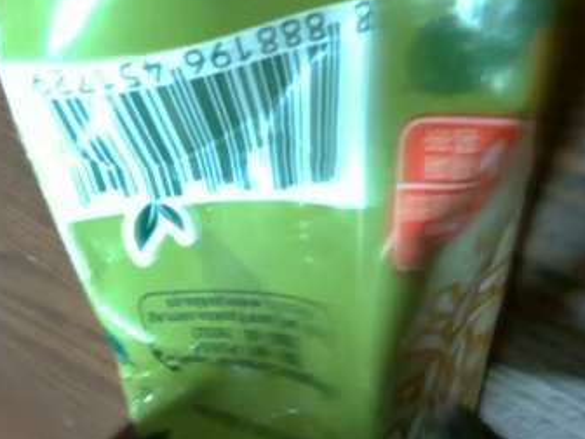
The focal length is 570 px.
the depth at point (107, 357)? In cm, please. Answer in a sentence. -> It's roughly 19.5 cm from the lens.
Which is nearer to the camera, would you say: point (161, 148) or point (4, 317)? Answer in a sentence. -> That would be point (161, 148).
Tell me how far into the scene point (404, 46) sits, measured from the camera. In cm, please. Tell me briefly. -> 6.1 cm or so.
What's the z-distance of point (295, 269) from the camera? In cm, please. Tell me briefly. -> Approximately 6.8 cm.
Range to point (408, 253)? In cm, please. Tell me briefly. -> Maybe 6.7 cm.
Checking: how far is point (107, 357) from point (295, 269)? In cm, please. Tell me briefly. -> Somewhere around 14.8 cm.
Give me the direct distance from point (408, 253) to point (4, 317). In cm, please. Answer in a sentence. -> It's about 22.2 cm.
